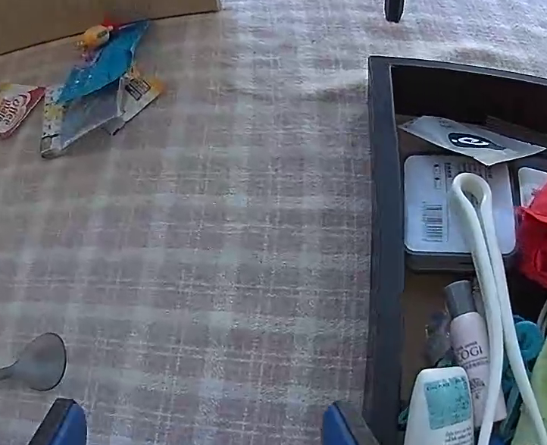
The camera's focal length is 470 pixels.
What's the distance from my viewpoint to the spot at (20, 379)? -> The spot at (20, 379) sits about 249 mm away.
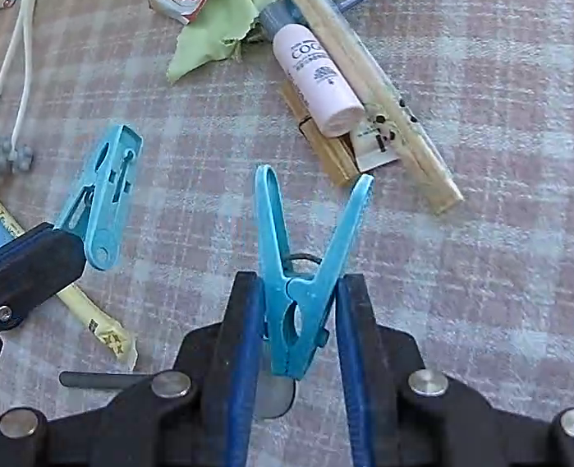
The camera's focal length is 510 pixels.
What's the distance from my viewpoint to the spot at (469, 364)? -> The spot at (469, 364) sits about 186 mm away.
